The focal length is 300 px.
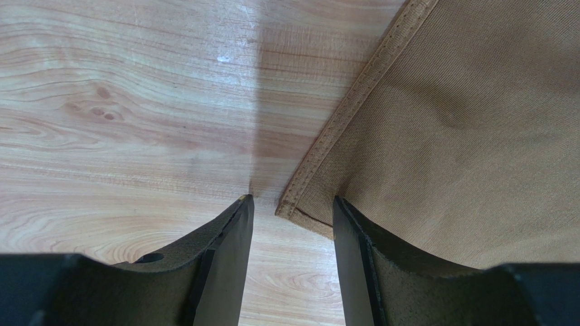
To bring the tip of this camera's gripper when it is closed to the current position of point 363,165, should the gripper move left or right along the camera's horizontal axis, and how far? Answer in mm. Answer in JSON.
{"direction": "right", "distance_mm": 33}

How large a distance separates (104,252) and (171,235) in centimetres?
5.4

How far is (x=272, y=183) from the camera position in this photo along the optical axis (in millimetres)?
149

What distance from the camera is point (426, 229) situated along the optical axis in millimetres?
156

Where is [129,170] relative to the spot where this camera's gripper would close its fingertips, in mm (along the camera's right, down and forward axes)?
(-85, -16, 3)

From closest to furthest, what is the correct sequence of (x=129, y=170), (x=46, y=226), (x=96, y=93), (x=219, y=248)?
(x=219, y=248)
(x=96, y=93)
(x=129, y=170)
(x=46, y=226)

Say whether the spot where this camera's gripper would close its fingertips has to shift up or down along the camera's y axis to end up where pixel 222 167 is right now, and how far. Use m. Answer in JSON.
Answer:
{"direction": "up", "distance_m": 0.018}

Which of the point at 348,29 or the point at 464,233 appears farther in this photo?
the point at 464,233

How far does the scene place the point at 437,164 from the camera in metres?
0.135

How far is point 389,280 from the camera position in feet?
0.199

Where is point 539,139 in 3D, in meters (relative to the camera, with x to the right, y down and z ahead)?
(0.106, -0.012, 0.126)

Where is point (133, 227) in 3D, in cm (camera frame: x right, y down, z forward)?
(-9.6, 3.7, 17.5)

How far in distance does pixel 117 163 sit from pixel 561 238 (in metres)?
0.234

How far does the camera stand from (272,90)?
0.405 feet

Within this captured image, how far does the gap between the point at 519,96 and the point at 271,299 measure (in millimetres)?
181

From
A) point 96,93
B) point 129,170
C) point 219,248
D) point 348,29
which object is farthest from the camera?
point 129,170

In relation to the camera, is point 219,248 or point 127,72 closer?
point 219,248

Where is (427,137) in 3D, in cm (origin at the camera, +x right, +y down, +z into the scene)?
(5.9, -1.3, 12.9)

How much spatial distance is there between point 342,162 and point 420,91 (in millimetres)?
45

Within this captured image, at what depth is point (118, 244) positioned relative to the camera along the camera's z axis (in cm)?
18.4

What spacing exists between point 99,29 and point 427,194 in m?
0.161

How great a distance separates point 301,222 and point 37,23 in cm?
14.5

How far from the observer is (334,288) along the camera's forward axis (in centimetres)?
19.0

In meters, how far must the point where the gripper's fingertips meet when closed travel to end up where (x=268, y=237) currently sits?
0.034

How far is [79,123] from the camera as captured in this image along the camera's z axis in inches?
5.48

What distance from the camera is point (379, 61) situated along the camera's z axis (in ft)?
0.375

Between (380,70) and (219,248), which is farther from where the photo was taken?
(380,70)
